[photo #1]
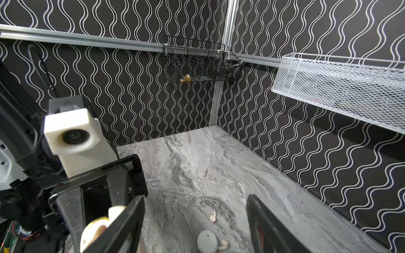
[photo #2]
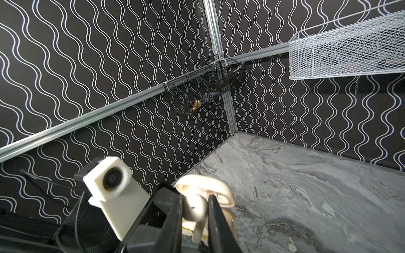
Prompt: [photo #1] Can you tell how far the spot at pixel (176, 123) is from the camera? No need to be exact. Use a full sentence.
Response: From where the picture was taken, the spot at pixel (176, 123) is about 82 cm away.

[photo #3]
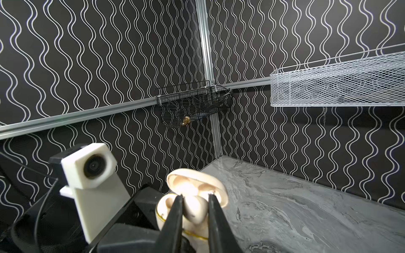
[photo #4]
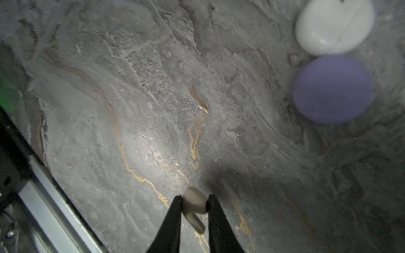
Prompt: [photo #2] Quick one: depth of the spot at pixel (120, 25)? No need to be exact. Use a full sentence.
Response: The range from the camera to the spot at pixel (120, 25) is 49 cm.

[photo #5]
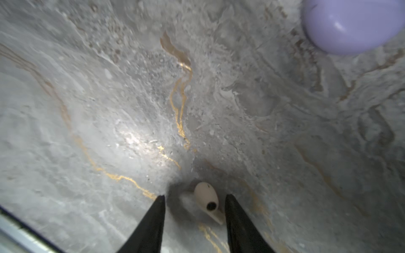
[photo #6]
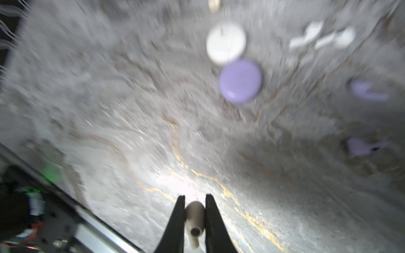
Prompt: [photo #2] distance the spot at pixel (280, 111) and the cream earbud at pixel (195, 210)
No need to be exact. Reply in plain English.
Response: Straight-line distance, the spot at pixel (280, 111) to the cream earbud at pixel (195, 210): 70 cm.

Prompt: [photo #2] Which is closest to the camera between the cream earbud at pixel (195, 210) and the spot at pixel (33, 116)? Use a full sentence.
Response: The nearer to the camera, of the cream earbud at pixel (195, 210) and the spot at pixel (33, 116), is the cream earbud at pixel (195, 210).

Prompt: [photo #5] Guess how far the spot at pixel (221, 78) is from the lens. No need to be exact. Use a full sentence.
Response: Relative to the camera, the spot at pixel (221, 78) sits at a depth of 9 cm.

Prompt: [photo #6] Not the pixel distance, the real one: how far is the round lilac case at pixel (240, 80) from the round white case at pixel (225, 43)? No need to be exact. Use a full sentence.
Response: Taking depth into account, the round lilac case at pixel (240, 80) and the round white case at pixel (225, 43) are 5 cm apart.

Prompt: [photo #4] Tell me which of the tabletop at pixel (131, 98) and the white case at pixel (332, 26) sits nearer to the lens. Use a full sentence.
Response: Out of the tabletop at pixel (131, 98) and the white case at pixel (332, 26), closest to the camera is the white case.

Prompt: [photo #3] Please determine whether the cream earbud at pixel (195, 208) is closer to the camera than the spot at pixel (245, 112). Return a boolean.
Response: true

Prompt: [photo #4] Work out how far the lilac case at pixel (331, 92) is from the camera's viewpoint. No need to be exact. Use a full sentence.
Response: The distance between the lens and the lilac case at pixel (331, 92) is 10 cm.

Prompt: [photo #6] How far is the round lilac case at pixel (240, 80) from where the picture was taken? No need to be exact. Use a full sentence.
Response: As far as I can tell, the round lilac case at pixel (240, 80) is 16 cm from the camera.

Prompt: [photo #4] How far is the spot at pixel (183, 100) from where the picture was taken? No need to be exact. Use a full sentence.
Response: Seen from the camera, the spot at pixel (183, 100) lies at a depth of 14 cm.

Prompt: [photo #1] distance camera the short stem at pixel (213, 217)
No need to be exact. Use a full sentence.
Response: From the lens, the short stem at pixel (213, 217) is about 40 cm away.

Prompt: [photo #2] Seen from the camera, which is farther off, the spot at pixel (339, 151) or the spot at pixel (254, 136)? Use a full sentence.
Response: Between the spot at pixel (254, 136) and the spot at pixel (339, 151), the one that lies farther from the camera is the spot at pixel (254, 136).

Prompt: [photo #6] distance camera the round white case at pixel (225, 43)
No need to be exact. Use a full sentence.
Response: The round white case at pixel (225, 43) appears at a camera distance of 17 cm.

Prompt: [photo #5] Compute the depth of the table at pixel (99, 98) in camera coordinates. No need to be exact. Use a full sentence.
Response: Relative to the camera, the table at pixel (99, 98) sits at a depth of 10 cm.

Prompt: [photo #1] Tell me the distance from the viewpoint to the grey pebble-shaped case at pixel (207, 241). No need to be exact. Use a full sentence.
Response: Along the camera's viewing axis, the grey pebble-shaped case at pixel (207, 241) is 34 cm out.

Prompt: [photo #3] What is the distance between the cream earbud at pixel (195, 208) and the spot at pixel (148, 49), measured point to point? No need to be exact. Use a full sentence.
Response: The direct distance between the cream earbud at pixel (195, 208) and the spot at pixel (148, 49) works out to 64 cm.

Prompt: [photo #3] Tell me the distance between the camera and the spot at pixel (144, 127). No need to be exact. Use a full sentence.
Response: The distance from the camera to the spot at pixel (144, 127) is 61 cm.

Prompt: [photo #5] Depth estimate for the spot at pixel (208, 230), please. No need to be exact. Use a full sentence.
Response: From where the picture was taken, the spot at pixel (208, 230) is about 10 cm away.

